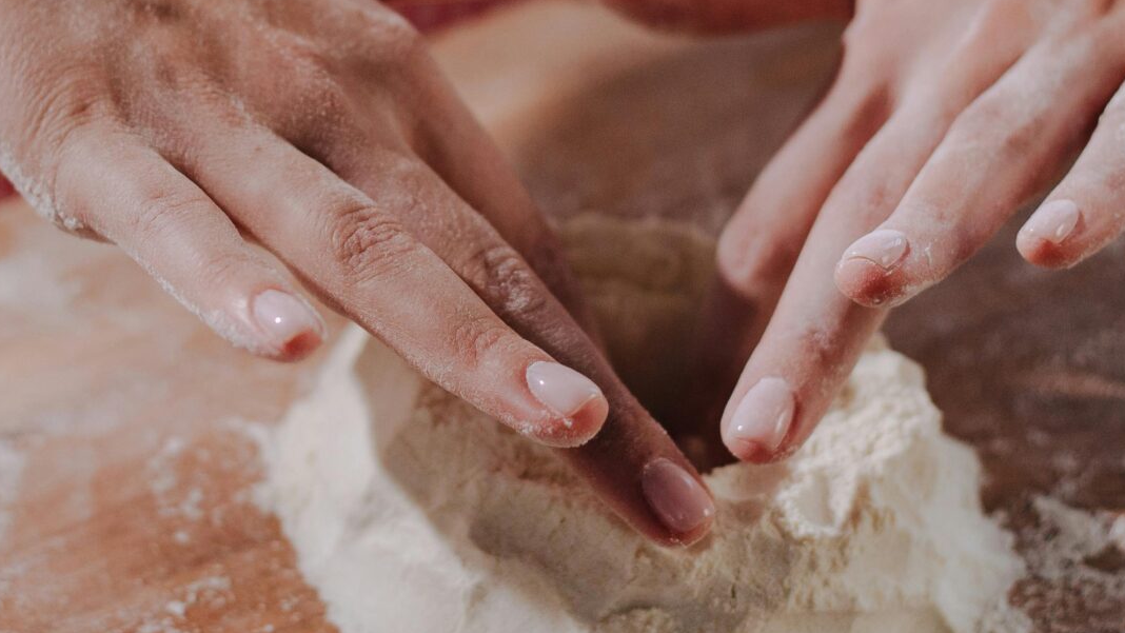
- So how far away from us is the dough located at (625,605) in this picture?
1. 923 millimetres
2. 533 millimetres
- 2. 533 millimetres
